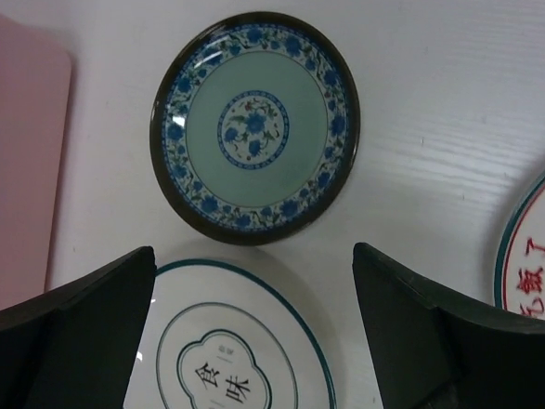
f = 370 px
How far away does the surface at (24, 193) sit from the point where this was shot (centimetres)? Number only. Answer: 28.4
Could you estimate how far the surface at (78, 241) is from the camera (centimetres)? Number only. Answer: 32.2
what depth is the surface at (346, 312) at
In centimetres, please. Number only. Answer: 23.3
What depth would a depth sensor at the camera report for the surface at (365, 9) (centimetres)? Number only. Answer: 22.4
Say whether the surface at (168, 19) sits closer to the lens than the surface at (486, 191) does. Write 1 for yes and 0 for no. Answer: 0
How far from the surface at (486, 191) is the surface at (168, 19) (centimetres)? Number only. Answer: 25.2
